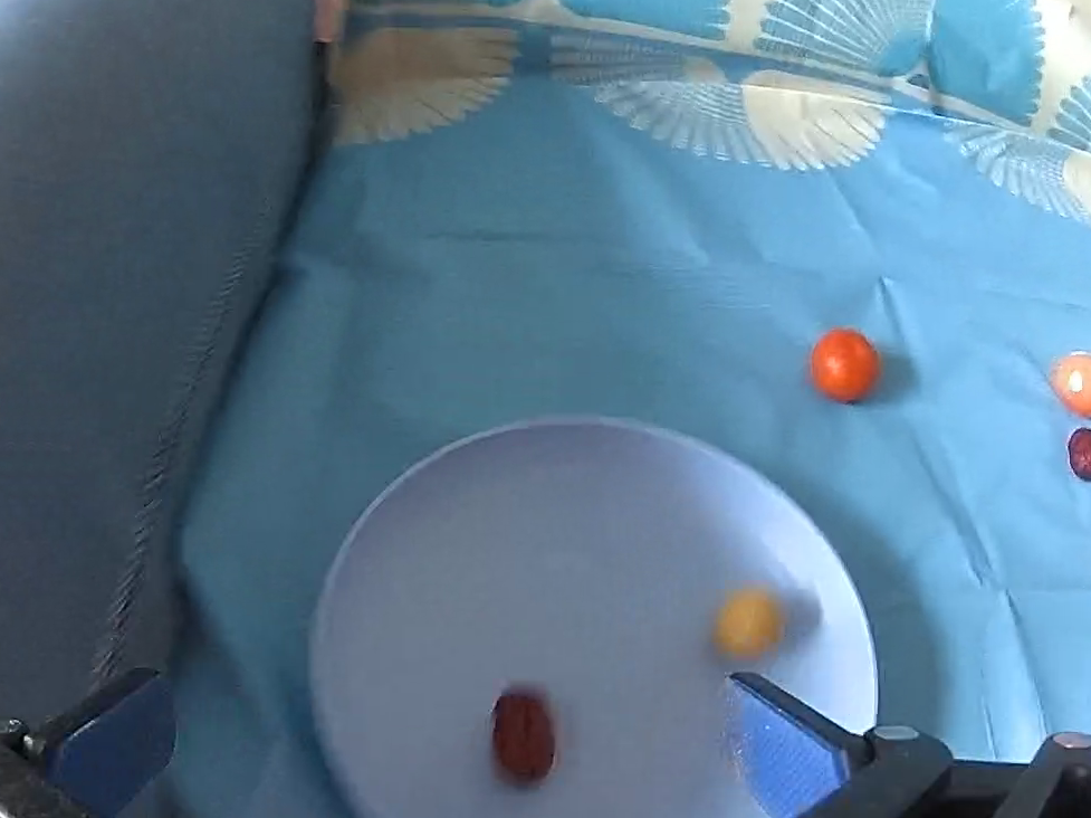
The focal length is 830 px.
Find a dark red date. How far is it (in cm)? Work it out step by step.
Location: (526, 734)
Endpoints: (523, 688), (523, 787)
Apparent size = 787 − 688 = 99 px
Actual size ≈ 3.3 cm
Distance from the camera = focal length × actual size ÷ apparent size = 830 × 3.3 ÷ 99 = 27.7 cm
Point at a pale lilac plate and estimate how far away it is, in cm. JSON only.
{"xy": [532, 514], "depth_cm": 32.1}
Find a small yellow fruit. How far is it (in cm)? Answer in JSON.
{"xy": [749, 622], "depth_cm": 28.7}
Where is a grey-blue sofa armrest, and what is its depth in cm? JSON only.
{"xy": [7, 313], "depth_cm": 22.0}
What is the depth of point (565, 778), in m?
0.262
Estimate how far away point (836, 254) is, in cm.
44.9
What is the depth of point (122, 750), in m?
0.113
